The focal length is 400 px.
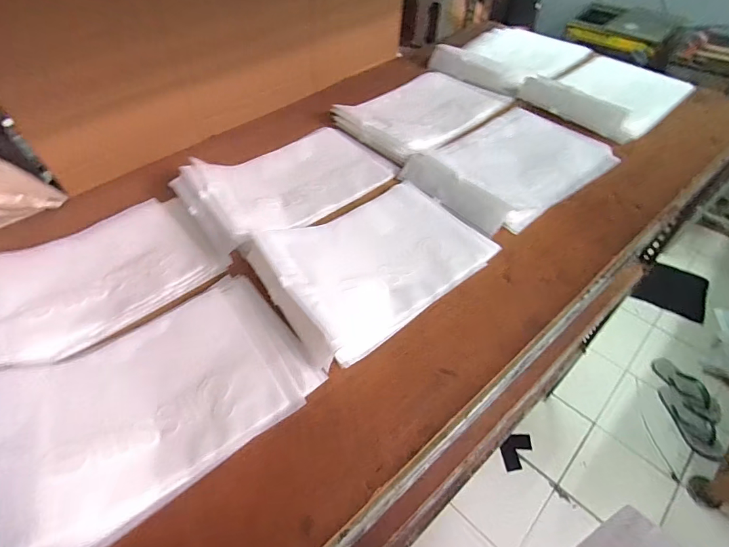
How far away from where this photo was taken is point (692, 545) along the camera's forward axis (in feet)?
4.308

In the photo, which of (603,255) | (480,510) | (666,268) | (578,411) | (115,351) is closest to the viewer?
(115,351)

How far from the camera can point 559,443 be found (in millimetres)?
1524

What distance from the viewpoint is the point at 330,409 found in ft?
1.257

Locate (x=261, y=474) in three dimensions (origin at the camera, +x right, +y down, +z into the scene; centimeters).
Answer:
(-8.9, 17.4, 35.1)

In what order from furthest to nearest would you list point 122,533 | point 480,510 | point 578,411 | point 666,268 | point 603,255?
point 666,268 → point 578,411 → point 480,510 → point 603,255 → point 122,533

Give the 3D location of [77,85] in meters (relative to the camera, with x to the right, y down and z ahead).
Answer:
(-0.391, -0.257, 0.550)

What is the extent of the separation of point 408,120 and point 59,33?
19.72 inches

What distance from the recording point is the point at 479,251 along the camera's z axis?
0.495 metres

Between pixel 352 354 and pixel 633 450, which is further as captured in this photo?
pixel 633 450

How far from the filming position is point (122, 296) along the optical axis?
18.68 inches

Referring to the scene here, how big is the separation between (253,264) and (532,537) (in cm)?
144.9

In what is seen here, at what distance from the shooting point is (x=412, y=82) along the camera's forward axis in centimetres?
79.3

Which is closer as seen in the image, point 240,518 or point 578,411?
point 240,518

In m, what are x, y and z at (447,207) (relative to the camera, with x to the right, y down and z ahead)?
(0.112, -0.090, 0.544)

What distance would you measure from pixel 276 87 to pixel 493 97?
395 millimetres

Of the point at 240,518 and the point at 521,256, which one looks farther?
the point at 521,256

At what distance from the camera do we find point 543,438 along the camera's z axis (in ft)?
5.019

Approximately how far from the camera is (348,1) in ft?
2.331

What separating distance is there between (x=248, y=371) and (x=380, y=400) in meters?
0.136

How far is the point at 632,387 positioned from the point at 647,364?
0.456ft

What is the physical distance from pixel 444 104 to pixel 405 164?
21.2 centimetres

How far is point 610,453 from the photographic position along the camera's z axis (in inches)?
59.60
